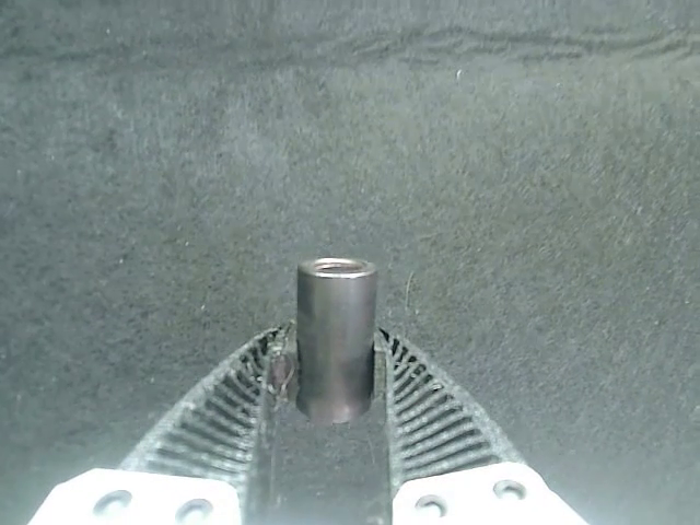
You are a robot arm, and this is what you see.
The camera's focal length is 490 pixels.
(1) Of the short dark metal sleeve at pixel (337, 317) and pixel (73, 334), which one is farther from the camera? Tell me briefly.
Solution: Farther: pixel (73, 334)
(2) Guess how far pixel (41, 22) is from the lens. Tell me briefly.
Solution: The depth is 15.5 cm.
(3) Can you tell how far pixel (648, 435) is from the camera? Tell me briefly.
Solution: 18.4 cm, roughly.
